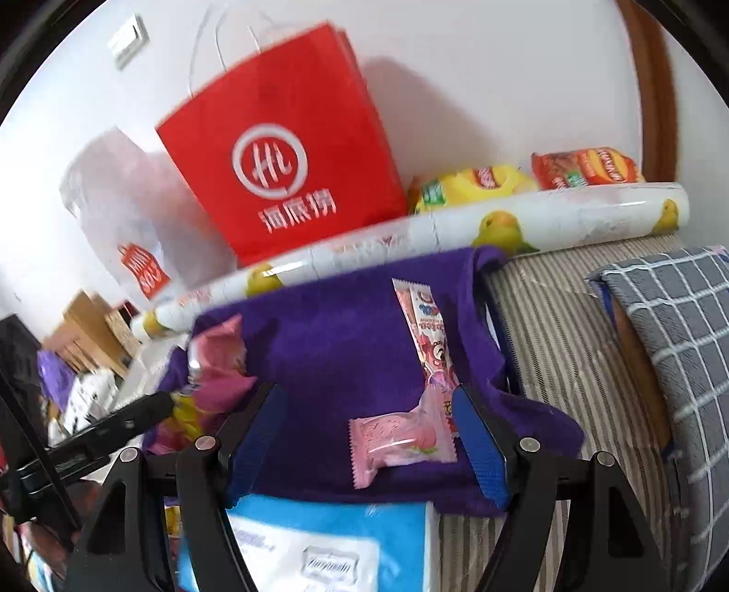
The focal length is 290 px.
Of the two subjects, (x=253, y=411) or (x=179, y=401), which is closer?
(x=253, y=411)

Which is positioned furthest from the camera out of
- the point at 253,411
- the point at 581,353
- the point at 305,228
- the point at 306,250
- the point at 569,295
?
the point at 305,228

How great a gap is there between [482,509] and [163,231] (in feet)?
1.393

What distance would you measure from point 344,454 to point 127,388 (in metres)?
0.426

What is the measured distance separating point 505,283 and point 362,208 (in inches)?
6.50

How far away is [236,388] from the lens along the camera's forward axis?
0.686 feet

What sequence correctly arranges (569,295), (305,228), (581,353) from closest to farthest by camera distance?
(581,353), (569,295), (305,228)

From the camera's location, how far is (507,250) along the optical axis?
0.242 meters

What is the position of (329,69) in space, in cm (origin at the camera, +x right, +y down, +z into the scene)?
(-3.1, -20.4, 19.5)

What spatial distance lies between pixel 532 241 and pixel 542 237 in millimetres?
12

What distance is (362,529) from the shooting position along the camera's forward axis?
95 millimetres

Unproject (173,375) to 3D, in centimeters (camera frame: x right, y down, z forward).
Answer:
(-21.5, 8.6, 26.0)

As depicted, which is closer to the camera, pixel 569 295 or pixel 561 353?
pixel 561 353

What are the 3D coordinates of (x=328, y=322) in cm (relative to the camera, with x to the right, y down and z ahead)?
(-3.6, 2.7, 28.4)

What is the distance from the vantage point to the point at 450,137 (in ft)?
1.128

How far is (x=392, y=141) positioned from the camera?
35.7 cm

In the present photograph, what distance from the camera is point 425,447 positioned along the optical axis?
0.136m

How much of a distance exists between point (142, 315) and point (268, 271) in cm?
29.8

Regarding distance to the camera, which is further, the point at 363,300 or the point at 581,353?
the point at 363,300

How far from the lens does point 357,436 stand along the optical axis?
0.170m

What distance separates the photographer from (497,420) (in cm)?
7.9

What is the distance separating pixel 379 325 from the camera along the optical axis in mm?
257

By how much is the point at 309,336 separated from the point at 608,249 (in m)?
0.344
